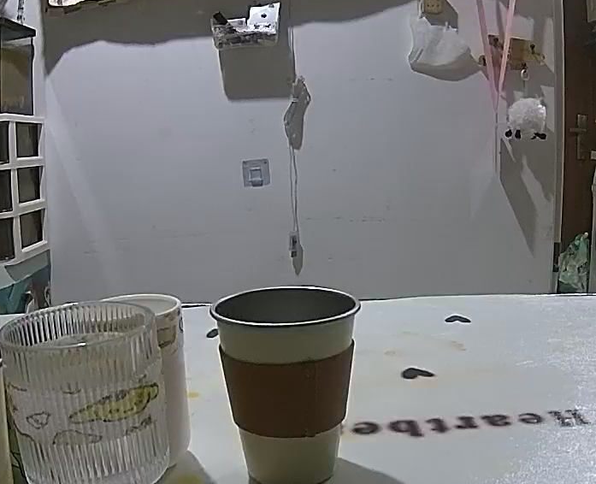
(1) How far does the spot at (x=181, y=55) lie from the point of view of this shot, in metres? Number only.
Solution: 1.32
(2) what is distance of the spot at (x=440, y=304) to the camera
Measure in metres. Number only.
Solution: 0.74
(3) Taking 0.87 metres as the threshold, is the spot at (x=316, y=156) beyond it from the camera?
Solution: yes
(4) Quick one: the spot at (x=191, y=358) or the spot at (x=44, y=303), which is farther out from the camera?
Solution: spot at (x=44, y=303)
(5) how far is the spot at (x=44, y=303) from the spot at (x=181, y=55) in real life
Measure in metres. Number only.
Solution: 0.62
(6) If I drew a straight line from the spot at (x=440, y=304) to the spot at (x=316, y=156), how long would it be, in metres? Number only.
Solution: 0.68
(7) Give the depth of the spot at (x=191, y=167) relative to the camera. Measure in metres. Number only.
Solution: 1.37
